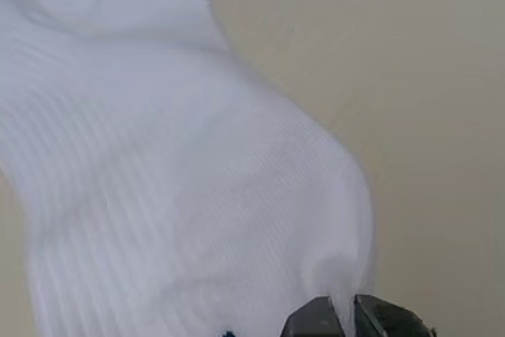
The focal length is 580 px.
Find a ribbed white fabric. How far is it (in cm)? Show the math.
Location: (192, 205)
Opposite edges: (27, 272), (331, 139)
Size in the image = sqrt((331 - 27)^2 + (272 - 139)^2) = 332 px
Real size ≈ 8.1 cm
Depth = focal length * real size / size in the image = 580 * 8.1 / 332 = 14.2 cm
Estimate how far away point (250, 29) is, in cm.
19.0
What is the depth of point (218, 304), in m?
0.119
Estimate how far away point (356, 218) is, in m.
0.112
